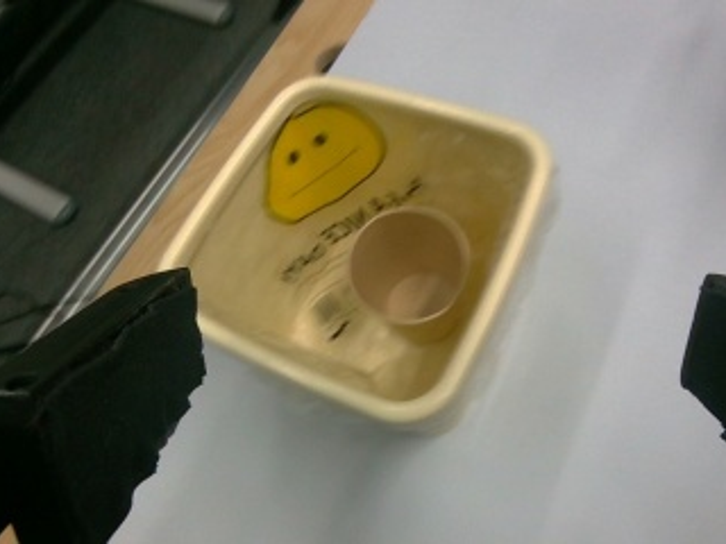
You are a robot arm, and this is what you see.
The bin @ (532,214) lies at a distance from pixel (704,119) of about 265 millimeters.
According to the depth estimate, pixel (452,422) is 323 millimeters from the camera.
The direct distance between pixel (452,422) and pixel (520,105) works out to 272 millimeters.
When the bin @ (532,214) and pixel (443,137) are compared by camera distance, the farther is pixel (443,137).
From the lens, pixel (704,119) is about 370 millimeters away.
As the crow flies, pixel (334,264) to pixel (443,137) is 134 millimeters.
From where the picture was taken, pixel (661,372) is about 307 millimeters away.
